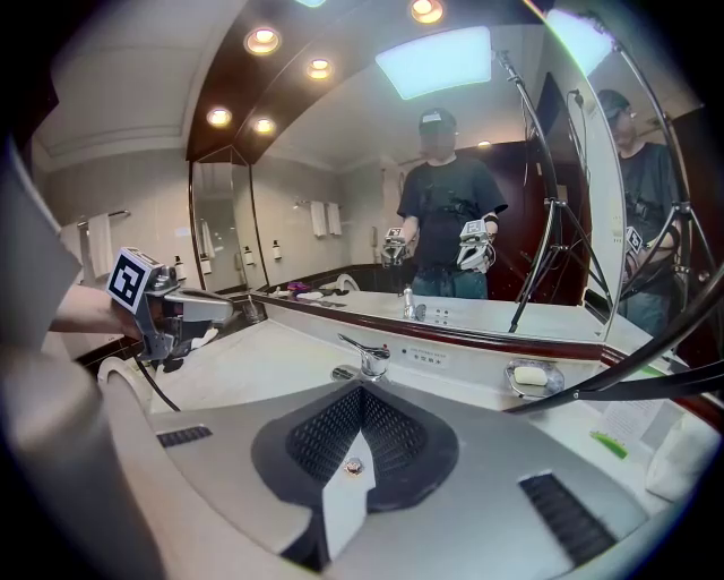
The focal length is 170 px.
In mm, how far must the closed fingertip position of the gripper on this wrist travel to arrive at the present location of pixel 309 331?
575

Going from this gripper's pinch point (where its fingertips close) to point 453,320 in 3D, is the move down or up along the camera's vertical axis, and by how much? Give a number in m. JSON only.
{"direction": "down", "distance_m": 0.054}

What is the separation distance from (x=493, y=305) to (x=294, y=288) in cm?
145.2

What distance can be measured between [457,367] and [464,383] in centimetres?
4.2

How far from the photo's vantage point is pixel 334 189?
1857 millimetres

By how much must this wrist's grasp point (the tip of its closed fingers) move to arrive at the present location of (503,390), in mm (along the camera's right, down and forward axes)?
(291, 144, 154)

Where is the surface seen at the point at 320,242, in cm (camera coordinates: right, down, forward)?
(-47.0, -54.2, 179.6)

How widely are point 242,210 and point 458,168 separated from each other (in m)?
1.524

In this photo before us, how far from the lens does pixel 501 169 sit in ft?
2.970

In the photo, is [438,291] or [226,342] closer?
[226,342]

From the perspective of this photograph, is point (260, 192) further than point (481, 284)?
Yes

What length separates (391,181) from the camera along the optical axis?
5.845ft

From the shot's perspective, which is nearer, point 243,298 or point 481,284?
point 481,284

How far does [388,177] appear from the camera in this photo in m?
1.723

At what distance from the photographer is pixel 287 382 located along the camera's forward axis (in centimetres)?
40.1

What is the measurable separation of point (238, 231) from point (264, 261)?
0.326 meters

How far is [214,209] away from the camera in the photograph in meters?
1.158

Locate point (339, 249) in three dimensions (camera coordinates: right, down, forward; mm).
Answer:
(-289, -521, 2029)

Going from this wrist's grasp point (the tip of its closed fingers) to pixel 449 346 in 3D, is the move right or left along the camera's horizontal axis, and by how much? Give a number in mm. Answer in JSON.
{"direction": "right", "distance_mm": 181}

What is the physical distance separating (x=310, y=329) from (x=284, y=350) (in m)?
0.123

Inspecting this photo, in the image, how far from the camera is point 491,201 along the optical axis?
0.619 meters

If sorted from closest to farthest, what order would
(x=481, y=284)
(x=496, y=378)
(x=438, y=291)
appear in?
(x=496, y=378) → (x=481, y=284) → (x=438, y=291)

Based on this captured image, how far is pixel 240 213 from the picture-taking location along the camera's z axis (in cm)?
113.9

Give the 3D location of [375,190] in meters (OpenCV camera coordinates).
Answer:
(0.128, -1.161, 1.782)

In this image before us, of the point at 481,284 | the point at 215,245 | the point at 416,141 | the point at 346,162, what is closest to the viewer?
the point at 481,284

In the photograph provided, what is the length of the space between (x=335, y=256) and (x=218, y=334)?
1.489m

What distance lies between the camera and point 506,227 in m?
0.938
